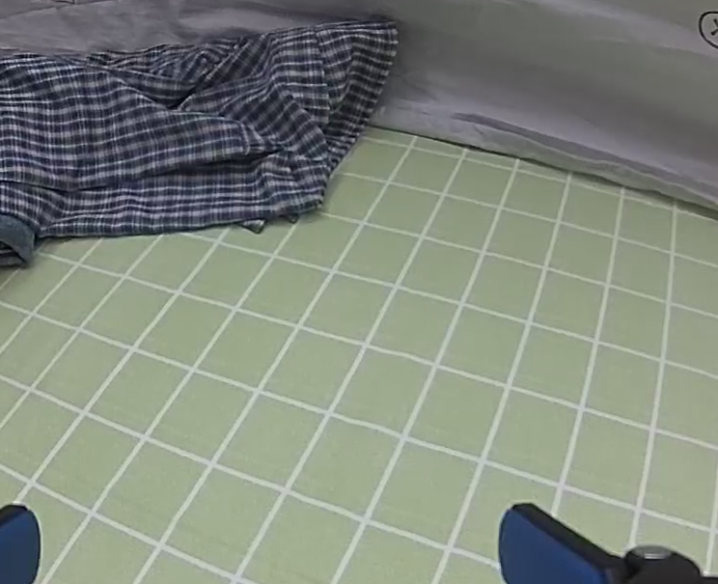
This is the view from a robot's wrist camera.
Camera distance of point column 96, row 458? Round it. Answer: 32 cm
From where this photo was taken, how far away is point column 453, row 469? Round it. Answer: 31 cm
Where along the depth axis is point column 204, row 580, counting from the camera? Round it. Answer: 28 cm
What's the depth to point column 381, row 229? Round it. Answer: 44 cm
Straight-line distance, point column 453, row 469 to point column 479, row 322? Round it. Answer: 9 cm
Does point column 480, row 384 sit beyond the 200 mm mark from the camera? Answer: yes
